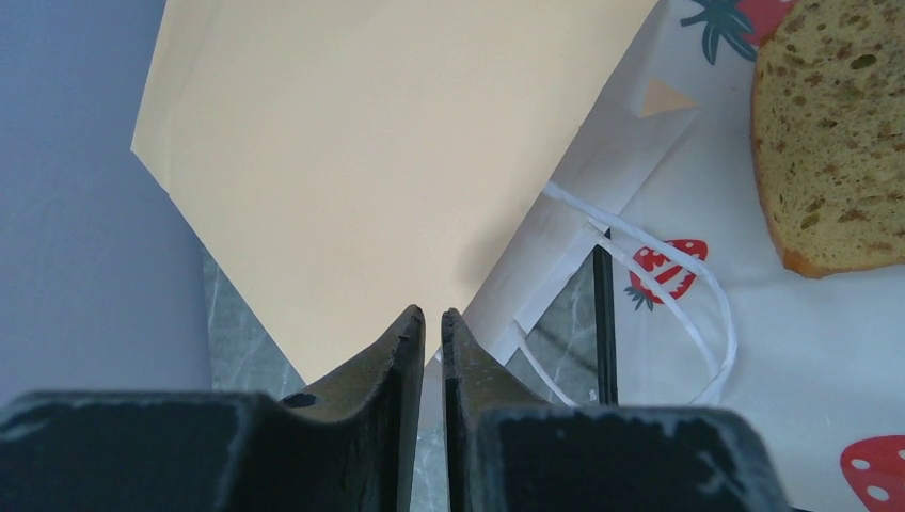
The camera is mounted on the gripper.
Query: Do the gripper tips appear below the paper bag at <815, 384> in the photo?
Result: no
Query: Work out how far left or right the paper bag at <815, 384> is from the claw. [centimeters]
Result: 16.7 right
